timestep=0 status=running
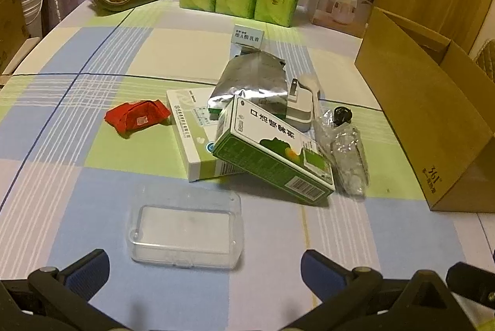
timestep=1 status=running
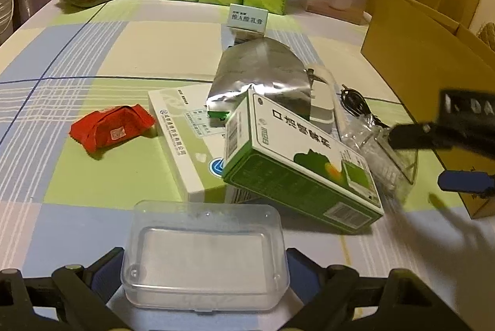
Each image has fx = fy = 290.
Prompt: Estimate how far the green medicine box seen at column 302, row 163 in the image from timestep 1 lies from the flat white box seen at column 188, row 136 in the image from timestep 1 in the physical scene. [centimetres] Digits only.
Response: 8.9

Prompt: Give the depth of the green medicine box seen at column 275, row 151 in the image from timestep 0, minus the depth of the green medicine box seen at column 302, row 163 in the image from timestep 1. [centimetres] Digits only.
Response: 7.9

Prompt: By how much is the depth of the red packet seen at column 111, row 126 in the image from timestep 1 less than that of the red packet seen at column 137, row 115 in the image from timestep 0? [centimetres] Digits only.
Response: 8.3

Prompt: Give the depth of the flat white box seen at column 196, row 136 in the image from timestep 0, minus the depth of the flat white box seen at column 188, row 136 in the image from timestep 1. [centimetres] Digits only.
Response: 7.1

